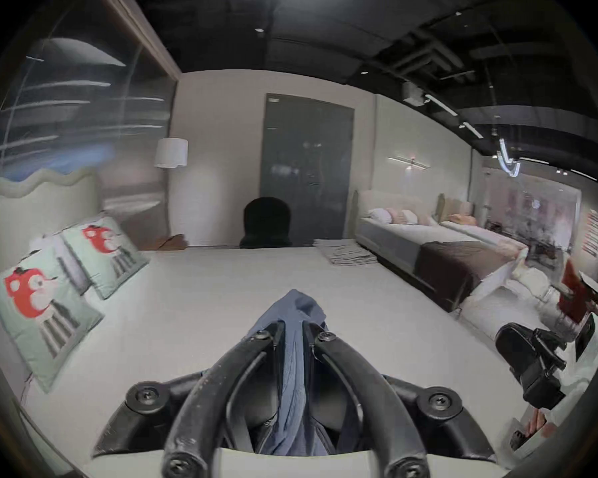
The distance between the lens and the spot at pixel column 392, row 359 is 42.9 cm.
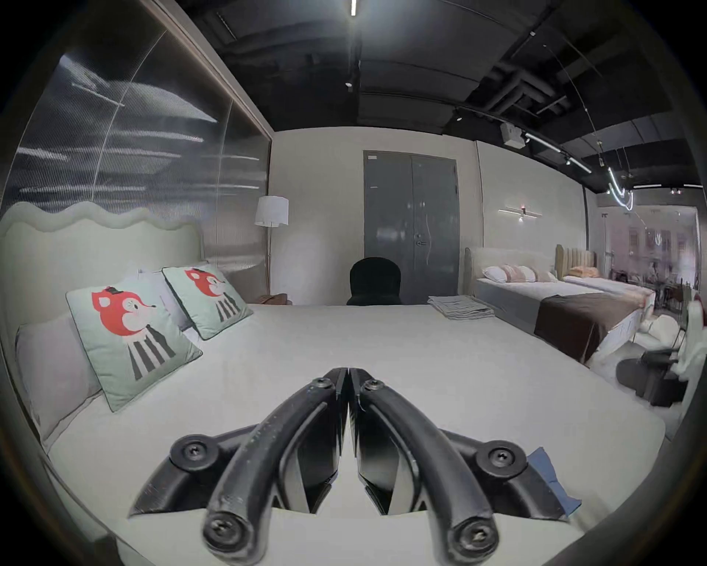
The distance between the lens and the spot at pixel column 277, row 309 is 122.3 cm.
